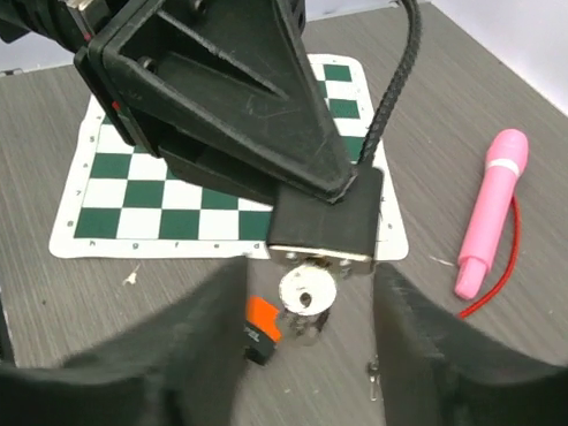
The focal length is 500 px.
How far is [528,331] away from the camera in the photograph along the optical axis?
446 mm

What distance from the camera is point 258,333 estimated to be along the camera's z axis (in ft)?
1.299

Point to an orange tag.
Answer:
(260,327)

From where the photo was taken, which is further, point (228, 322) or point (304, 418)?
point (304, 418)

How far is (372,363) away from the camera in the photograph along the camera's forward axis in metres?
0.411

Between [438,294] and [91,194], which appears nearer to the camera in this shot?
[438,294]

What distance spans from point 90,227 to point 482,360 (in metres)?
0.451

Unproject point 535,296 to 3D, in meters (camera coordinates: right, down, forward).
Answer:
(0.246, 0.082, 0.470)

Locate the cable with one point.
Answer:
(410, 52)

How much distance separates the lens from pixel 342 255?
0.470 feet

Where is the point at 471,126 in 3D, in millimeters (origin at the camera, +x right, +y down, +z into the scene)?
(243, -112, 627)

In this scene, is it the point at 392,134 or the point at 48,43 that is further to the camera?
the point at 48,43

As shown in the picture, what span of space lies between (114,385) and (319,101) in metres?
0.123

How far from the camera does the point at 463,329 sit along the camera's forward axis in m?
0.090

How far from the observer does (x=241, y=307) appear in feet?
0.407

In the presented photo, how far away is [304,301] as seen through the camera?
0.496 ft

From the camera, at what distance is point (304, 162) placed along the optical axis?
0.487ft

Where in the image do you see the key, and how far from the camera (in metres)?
[308,293], 0.148 metres

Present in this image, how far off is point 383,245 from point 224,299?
0.399 m
